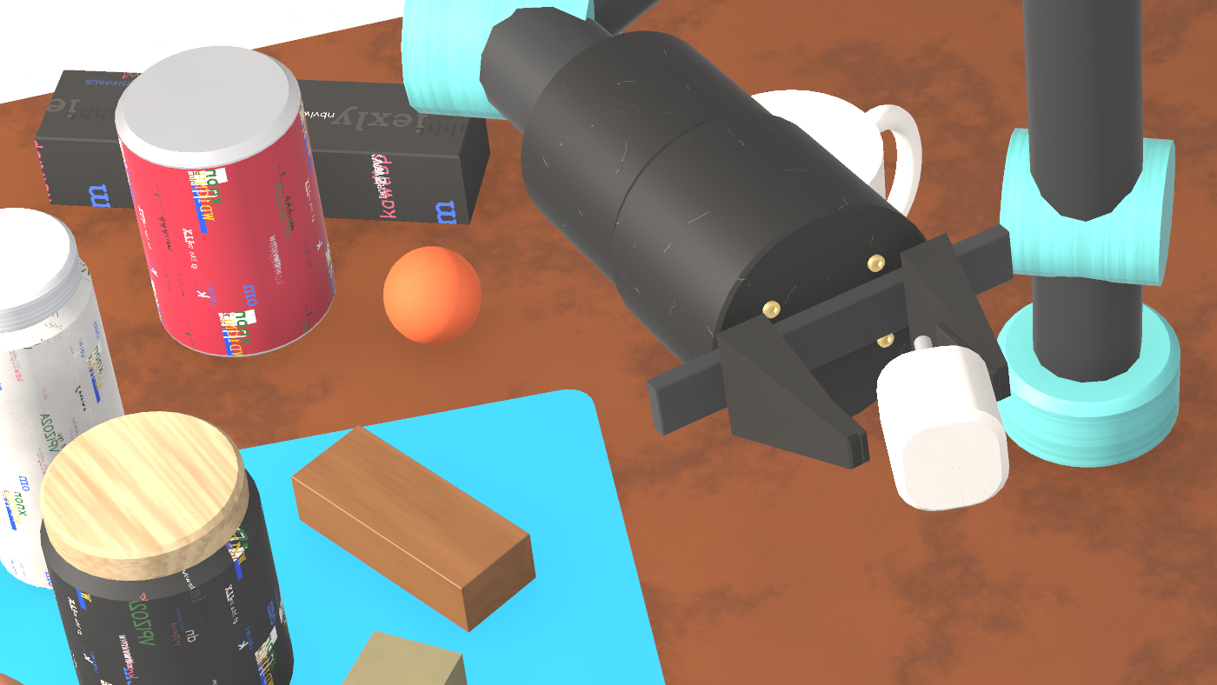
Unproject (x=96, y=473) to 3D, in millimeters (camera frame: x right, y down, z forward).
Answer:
(-182, 46, 1320)

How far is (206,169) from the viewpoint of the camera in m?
1.446

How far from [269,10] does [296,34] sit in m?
0.020

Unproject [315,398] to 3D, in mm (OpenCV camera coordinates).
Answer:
(-118, 23, 1498)

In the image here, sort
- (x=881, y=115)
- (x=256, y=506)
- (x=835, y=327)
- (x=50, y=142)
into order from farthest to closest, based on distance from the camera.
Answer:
(x=50, y=142)
(x=881, y=115)
(x=256, y=506)
(x=835, y=327)

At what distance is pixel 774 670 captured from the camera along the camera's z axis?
4.500 ft

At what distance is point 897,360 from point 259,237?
526 mm

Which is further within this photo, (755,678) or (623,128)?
(755,678)

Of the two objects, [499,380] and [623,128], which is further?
[499,380]

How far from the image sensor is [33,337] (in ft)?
4.391

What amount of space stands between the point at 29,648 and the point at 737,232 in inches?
19.04

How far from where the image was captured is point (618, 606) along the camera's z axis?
1.400 metres

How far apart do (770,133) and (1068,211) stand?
0.322m

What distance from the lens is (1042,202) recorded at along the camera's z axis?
1.361m

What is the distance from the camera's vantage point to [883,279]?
40.94 inches

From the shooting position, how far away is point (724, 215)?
1.033 meters

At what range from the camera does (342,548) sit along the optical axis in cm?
143.4
